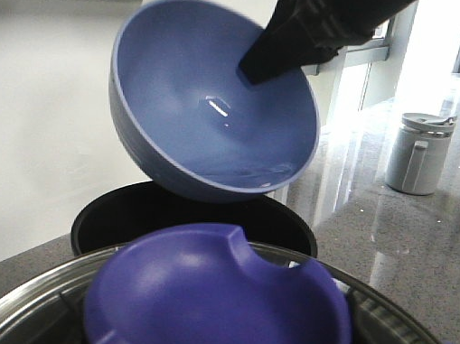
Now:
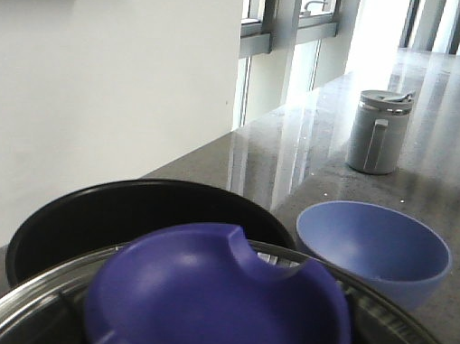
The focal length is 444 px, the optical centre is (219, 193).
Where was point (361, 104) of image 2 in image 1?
[402, 125]
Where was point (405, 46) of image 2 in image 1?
[459, 72]
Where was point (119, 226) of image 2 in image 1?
[164, 220]
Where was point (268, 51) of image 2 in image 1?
[316, 73]
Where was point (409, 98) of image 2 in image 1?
[451, 122]
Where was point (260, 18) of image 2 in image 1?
hidden
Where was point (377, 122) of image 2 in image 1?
[416, 143]
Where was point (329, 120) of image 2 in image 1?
[372, 141]
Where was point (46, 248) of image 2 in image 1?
[103, 231]
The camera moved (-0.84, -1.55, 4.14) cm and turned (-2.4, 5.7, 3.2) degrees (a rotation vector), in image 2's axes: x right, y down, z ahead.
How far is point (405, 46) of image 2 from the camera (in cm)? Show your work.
Match in image 1: (459, 72)
Lens distortion: small
Without the rotation = (459, 72) rotated by (2.4, -5.7, -3.2) degrees = (400, 46)
Shift in x = 400 - 405 = -5 px, too small to triangulate
Depth by eye ≈ 227.0 cm
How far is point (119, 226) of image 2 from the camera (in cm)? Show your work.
Match in image 1: (164, 220)
Lens distortion: small
Without the rotation = (164, 220) rotated by (2.4, -5.7, -3.2) degrees = (120, 206)
Shift in y = 206 - 226 = -20 px
Pixels from centre = 206 - 193 = 13 px
Depth = (focal length × move down - pixels from centre × move ahead) / shift = (444 × (-1.55) - 13 × 4.14) / (-20) = (-688.2 - 53.82) / (-20) = -742.02 / (-20) = 37.1 cm
